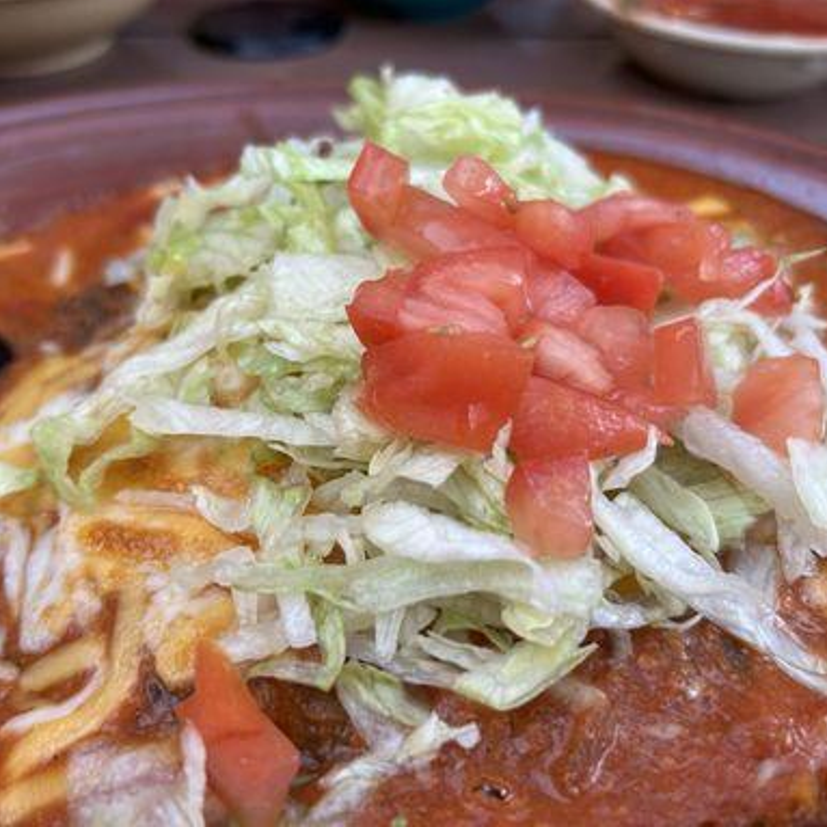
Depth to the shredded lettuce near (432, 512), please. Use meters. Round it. 0.28 m
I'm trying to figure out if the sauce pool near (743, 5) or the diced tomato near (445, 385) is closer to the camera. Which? the diced tomato
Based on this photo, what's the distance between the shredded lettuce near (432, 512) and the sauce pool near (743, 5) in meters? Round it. 0.30 m
